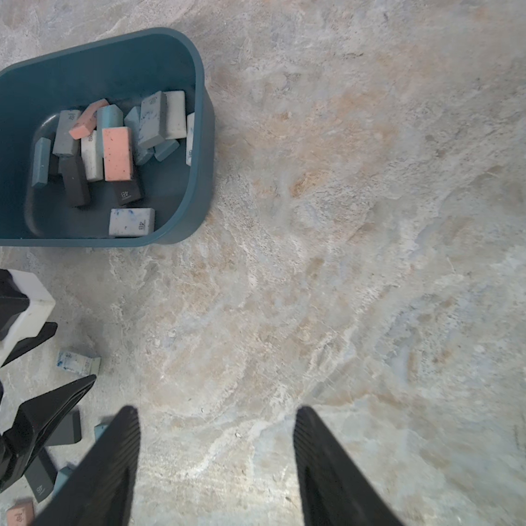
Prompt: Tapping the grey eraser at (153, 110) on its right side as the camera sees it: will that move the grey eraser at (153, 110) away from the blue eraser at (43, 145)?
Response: no

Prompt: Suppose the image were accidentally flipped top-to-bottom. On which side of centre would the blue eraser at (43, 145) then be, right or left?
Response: left

